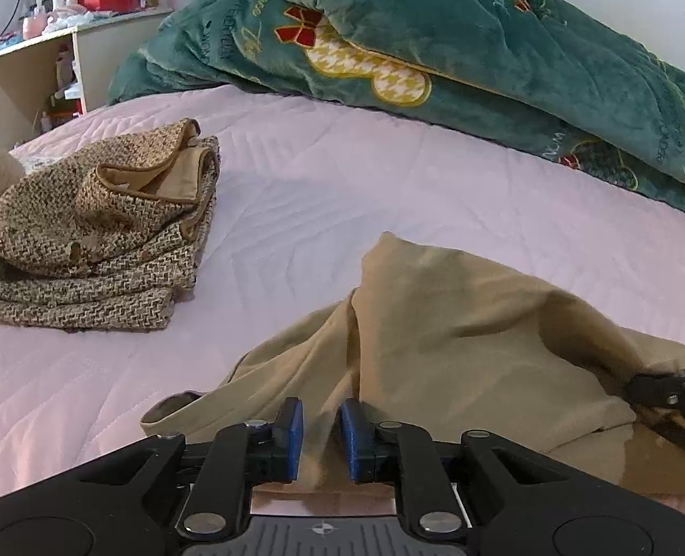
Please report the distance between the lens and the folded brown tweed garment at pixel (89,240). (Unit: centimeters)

22.9

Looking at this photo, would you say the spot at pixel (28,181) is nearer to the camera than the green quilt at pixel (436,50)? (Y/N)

Y

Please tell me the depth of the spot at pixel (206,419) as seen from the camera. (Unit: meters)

0.149

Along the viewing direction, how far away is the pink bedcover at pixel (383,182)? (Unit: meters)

0.430

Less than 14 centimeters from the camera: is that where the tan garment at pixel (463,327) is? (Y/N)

N

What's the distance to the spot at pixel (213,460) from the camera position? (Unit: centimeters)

7.6

